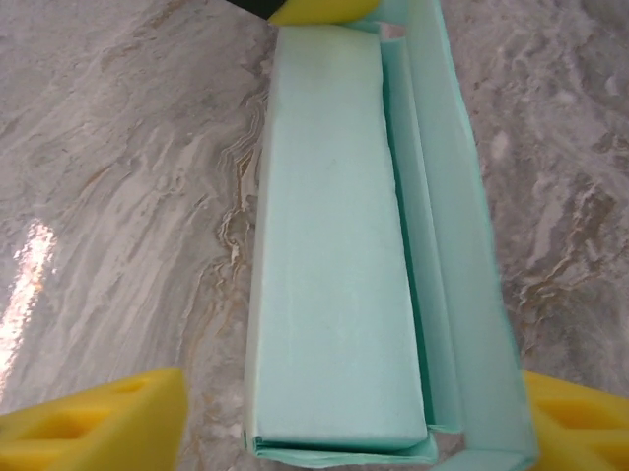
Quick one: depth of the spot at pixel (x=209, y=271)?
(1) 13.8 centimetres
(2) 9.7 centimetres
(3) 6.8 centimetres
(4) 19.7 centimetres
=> 4
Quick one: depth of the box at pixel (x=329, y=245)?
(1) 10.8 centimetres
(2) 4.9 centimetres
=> 1
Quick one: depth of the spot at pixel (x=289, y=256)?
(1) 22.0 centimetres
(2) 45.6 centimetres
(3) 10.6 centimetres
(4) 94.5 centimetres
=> 3
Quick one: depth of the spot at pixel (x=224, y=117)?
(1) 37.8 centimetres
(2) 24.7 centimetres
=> 2
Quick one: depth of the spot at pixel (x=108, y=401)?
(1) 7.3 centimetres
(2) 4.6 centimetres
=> 1
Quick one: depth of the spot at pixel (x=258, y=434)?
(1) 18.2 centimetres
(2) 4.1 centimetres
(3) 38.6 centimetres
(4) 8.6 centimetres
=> 4
